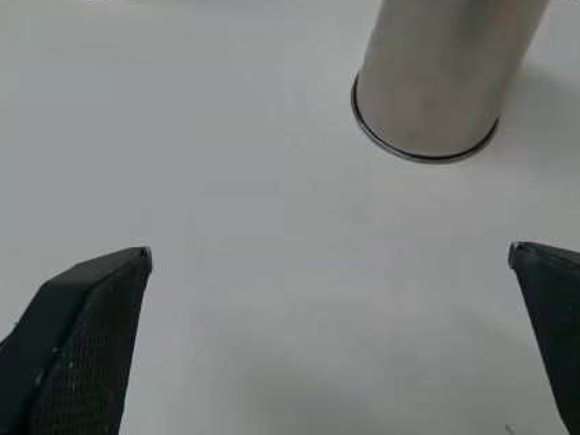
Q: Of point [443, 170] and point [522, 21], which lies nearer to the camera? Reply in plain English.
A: Point [522, 21] is nearer the lens.
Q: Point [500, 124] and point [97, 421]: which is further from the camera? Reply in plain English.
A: Point [500, 124], I'd say.
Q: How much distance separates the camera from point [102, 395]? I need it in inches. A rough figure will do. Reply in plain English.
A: Close to 3 inches.
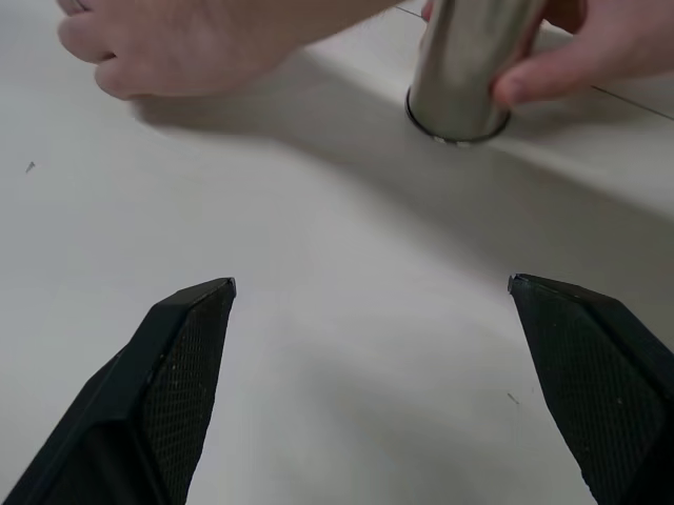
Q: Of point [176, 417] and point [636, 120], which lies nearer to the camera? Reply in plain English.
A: Point [176, 417] is nearer the lens.
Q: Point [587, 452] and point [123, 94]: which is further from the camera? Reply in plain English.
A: Point [123, 94], I'd say.
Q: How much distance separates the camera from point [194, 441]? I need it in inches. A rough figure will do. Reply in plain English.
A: Close to 3 inches.
